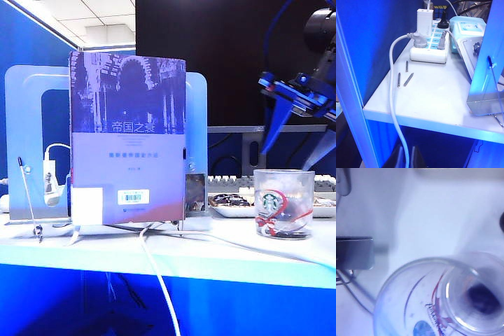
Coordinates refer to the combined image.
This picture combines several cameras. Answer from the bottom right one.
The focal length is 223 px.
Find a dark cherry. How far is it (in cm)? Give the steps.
Location: (483, 299)
Edge pixels: (472, 287), (493, 313)
Apparent size = √((493 - 472)² + (313 - 287)²) = 33 px
Physical size ≈ 2.7 cm
Depth = focal length · physical size / apparent size = 223 · 2.7 / 33 = 18.2 cm
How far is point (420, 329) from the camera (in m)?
0.160
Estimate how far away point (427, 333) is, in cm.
16.4
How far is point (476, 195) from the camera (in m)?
0.187
